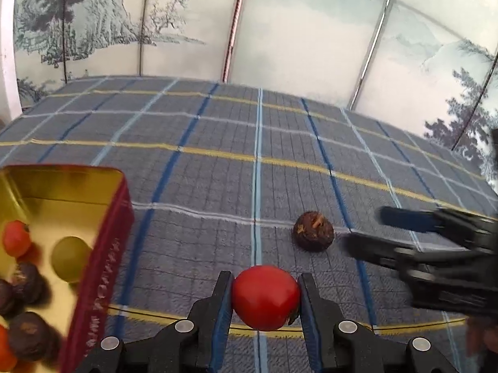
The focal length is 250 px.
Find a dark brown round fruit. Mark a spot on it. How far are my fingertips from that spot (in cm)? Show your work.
Where the fingertips would meet: pixel (263, 278), depth ≈ 13.1 cm
Dark brown round fruit: pixel (313, 231), depth ≈ 22.4 cm
Ahead = object depth - fingertip depth = 22.4 - 13.1 = 9.3 cm
Right of the fingertips ≈ 4.5 cm
Down from the fingertips ≈ -1.8 cm
Total distance = sqrt(ahead^2 + right^2 + down^2) = sqrt(9.3^2 + 4.5^2 + (-1.8)^2) = 10.5 cm
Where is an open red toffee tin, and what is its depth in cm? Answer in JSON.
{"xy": [101, 267], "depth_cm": 14.0}
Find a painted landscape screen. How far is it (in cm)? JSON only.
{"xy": [304, 20], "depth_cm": 65.2}
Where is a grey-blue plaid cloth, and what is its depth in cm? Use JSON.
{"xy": [264, 166], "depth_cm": 31.3}
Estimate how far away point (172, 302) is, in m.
0.168
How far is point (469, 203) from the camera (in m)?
0.405
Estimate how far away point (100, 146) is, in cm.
28.2
